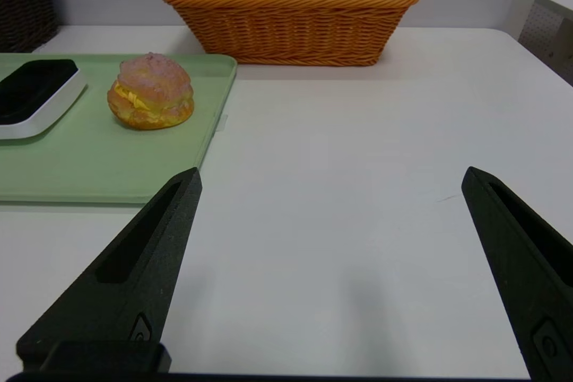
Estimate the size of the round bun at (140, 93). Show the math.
True size ≈ 7.8 cm
Edges: (108, 101), (189, 82)
Apparent size = √((189 - 108)² + (101 - 82)²) = 83 px
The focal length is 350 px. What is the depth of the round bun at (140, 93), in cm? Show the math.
Distance from the camera = focal length · true size / apparent size = 350 · 7.8 / 83 = 32.9 cm
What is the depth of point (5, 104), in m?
0.313
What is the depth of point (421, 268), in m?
0.220
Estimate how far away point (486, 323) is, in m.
0.193
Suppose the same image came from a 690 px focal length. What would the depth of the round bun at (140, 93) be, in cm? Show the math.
Distance from the camera = focal length · true size / apparent size = 690 · 7.8 / 83 = 64.8 cm
